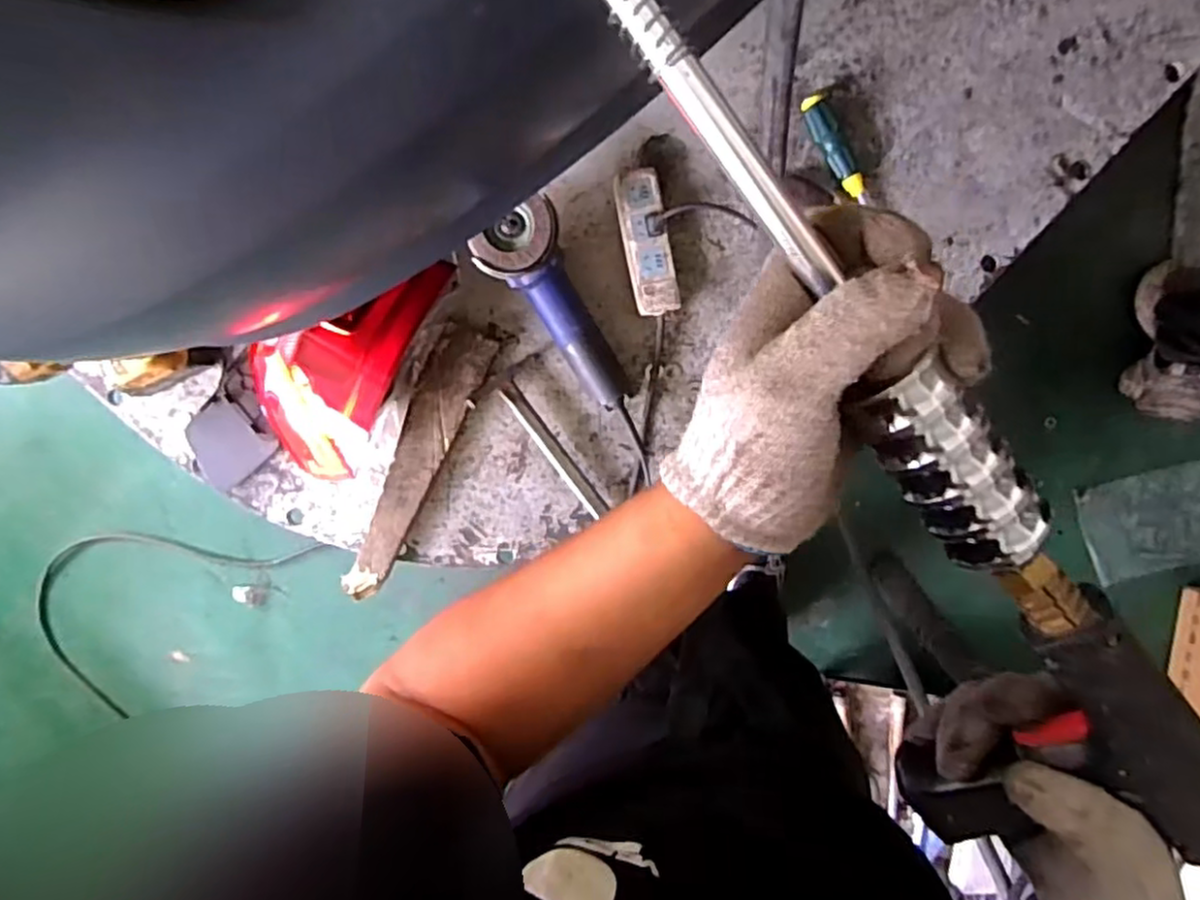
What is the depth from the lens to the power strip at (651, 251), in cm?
86.4
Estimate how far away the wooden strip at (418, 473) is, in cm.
90.8
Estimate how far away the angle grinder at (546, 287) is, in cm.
87.4
